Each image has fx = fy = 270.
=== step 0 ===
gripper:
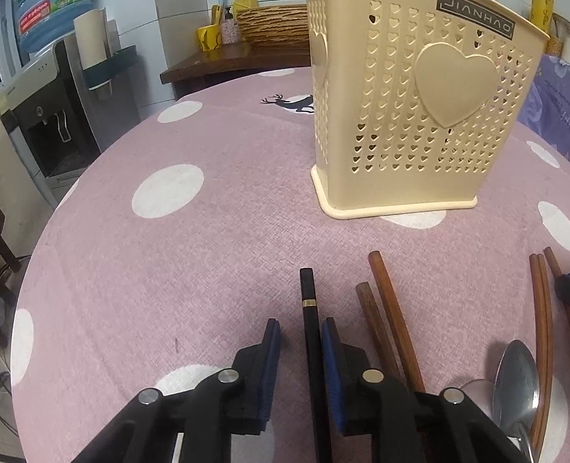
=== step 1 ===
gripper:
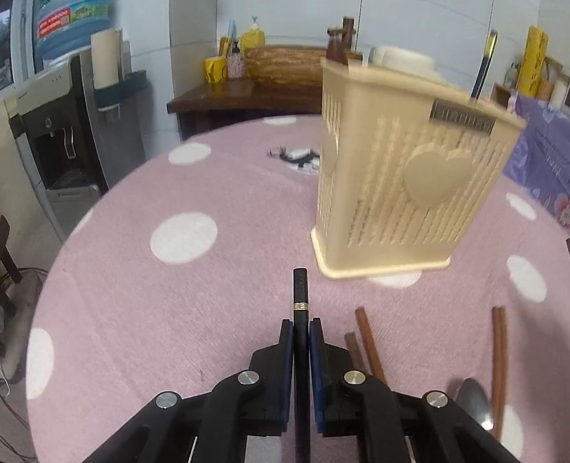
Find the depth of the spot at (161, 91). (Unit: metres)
Around 0.724 metres.

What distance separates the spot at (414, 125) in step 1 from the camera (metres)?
Around 0.124 metres.

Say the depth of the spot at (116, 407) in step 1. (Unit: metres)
Around 0.123 metres.

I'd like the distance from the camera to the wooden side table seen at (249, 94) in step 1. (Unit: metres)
Around 0.694 metres.

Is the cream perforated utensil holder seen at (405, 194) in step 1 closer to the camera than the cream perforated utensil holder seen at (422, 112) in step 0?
No.

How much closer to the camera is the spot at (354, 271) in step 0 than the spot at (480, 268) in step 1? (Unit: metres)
0.073 metres.

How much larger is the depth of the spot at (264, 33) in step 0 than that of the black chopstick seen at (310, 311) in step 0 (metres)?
Around 0.458 metres.

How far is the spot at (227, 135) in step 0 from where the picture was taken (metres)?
Around 0.265 metres.

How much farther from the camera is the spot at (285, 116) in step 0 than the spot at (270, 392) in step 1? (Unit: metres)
0.216 metres.

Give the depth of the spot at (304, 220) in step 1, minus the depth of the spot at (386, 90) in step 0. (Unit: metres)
0.157 metres.

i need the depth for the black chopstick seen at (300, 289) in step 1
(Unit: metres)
Around 0.127 metres.

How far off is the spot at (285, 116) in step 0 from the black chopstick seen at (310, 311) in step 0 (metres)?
Around 0.236 metres.

